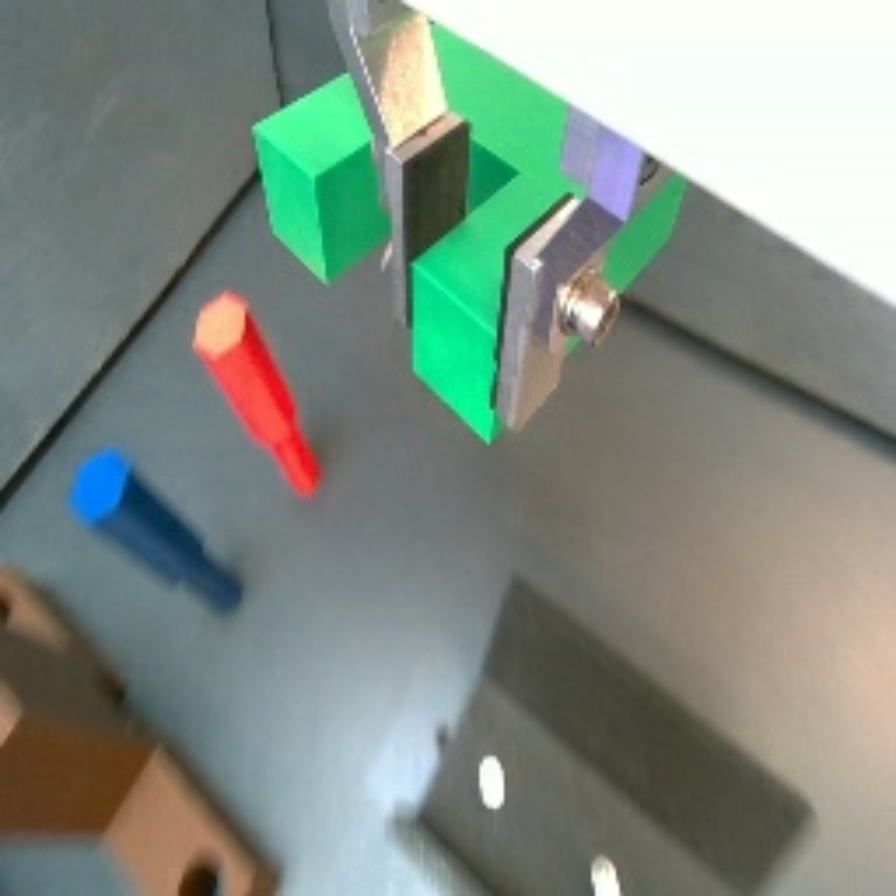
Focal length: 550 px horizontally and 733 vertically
In image terms, the vertical direction the red peg at (229, 341) must move to reach the blue peg at (106, 495) is down.
to get centred horizontally in the frame, the blue peg at (106, 495) needs to go right.
Answer: to be horizontally centred in the photo, the red peg at (229, 341) moves right.
